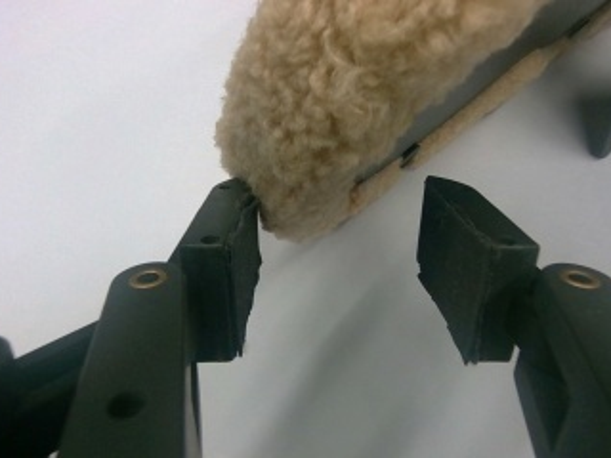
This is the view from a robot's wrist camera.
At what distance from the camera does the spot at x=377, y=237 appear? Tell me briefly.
About 16.1cm from the camera.

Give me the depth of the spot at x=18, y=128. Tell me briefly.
The spot at x=18, y=128 sits about 20.7cm away.

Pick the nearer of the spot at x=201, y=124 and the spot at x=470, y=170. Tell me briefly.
Pretty sure it's the spot at x=470, y=170.

